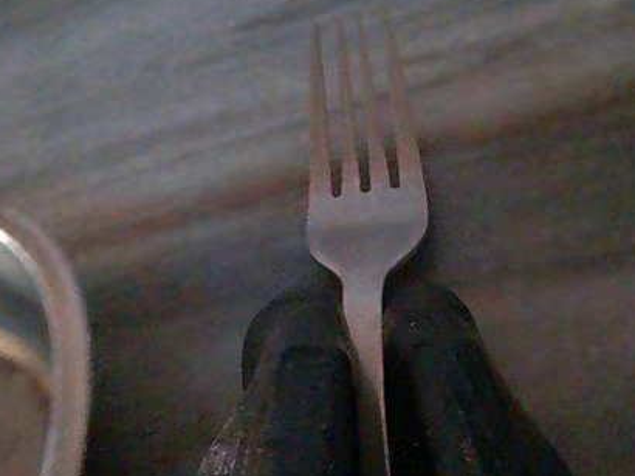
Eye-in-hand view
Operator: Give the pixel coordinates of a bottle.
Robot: The camera can't see the bottle from here.
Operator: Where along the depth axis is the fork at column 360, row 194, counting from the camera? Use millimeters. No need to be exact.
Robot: 122 millimeters
